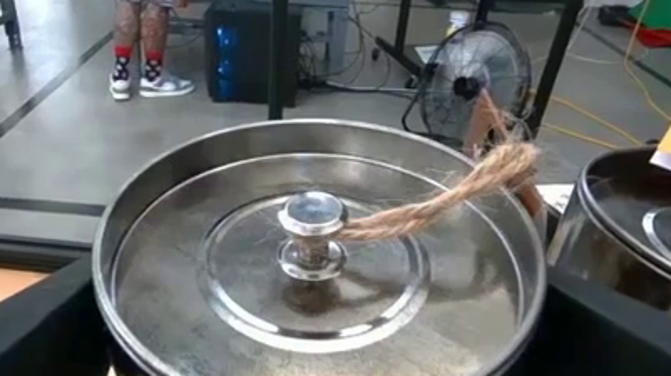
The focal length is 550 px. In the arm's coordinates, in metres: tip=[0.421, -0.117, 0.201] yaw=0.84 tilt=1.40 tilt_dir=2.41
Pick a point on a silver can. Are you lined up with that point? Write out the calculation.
Silver can: pixel (317, 351)
Spot straight below the gripper: (316, 272)
Gap right in the picture ≈ -0.002 m
Gap up in the picture ≈ -0.026 m
Picture right, in the arm's axes = (cos(yaw), sin(yaw)) = (cos(0.84), sin(0.84)) = (0.667, 0.745)
Picture up, in the arm's axes = (-sin(yaw), cos(yaw)) = (-0.745, 0.667)
Move = gap right × picture right + gap up × picture up = -0.002 × (0.667, 0.745) + (-0.026) × (-0.745, 0.667) = (0.018, -0.019) m
New position = tip + move = (0.421, -0.117) + (0.018, -0.019) = (0.439, -0.136) m
Distance to move = √(0.018² + (-0.019)²) = 0.026 m
Lined up (within 0.02 m)? 0.026 ≥ 0.02, so no
